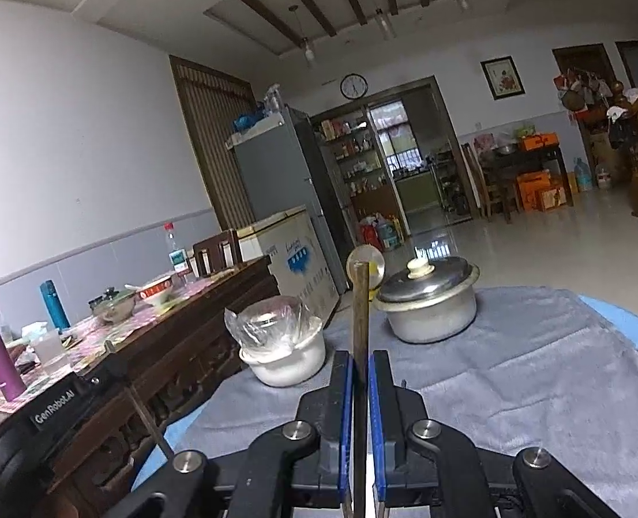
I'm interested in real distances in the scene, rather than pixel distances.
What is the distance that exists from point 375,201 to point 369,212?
0.174 m

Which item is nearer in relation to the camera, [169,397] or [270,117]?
[169,397]

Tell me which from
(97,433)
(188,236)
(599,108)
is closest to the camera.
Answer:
(97,433)

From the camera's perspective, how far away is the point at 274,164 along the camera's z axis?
10.285 feet

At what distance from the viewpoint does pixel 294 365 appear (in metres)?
0.646

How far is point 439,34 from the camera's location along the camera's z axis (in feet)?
12.784

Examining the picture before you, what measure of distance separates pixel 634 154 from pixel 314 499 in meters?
3.489

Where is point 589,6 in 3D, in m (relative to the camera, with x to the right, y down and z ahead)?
(3.788, -3.793, 2.998)

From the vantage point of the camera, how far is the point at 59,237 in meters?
1.393

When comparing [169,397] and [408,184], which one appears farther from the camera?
[408,184]

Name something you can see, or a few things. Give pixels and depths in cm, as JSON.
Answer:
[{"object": "round tabletop", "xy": [551, 380], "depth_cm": 38.2}, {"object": "white bowl", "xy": [286, 360], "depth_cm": 63.7}, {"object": "lidded metal pot", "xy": [430, 299], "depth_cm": 59.0}, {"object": "thin brown chopstick", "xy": [359, 322], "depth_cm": 13.2}]

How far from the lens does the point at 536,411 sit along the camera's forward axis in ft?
1.134

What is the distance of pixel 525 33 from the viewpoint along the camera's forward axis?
3.532 m

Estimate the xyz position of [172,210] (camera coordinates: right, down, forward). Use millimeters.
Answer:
(-1019, -340, 2302)

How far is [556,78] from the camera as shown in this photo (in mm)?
3585

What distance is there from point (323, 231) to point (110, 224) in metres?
1.840

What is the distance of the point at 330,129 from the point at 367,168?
77.3 centimetres

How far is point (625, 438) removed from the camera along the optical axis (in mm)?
230
